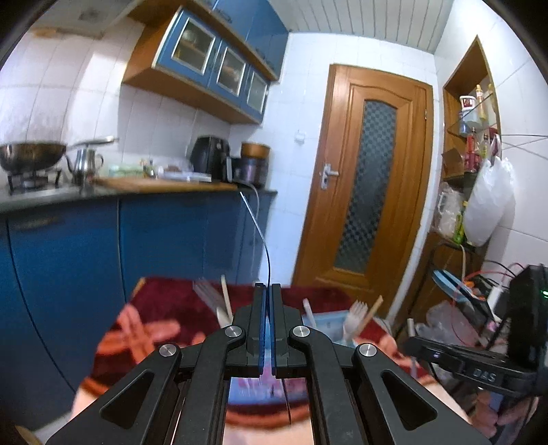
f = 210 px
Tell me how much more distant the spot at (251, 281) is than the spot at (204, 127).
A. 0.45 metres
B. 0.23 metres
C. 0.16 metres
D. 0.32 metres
D
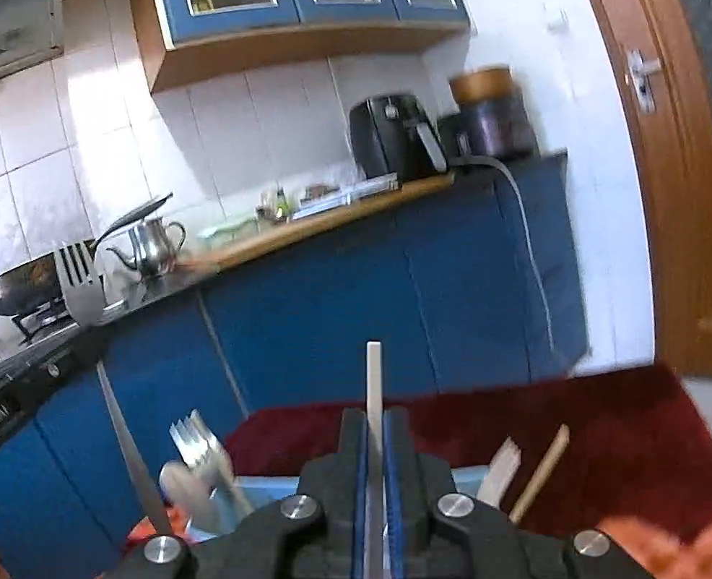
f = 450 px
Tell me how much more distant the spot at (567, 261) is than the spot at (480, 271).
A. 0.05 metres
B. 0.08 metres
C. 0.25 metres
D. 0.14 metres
C
